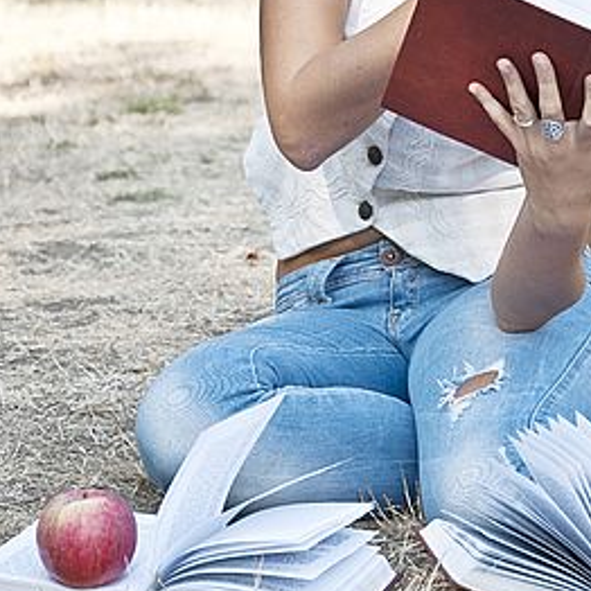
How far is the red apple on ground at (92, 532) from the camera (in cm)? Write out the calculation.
Edge pixels: (35, 538), (137, 538)
Physical size ≈ 13.3 cm
Size in pixels = 137 - 35 = 102 px
Focal length ≈ 2040 px
Distance = focal length · physical size / size in pixels = 2040 · 13.3 / 102 = 266.0 cm
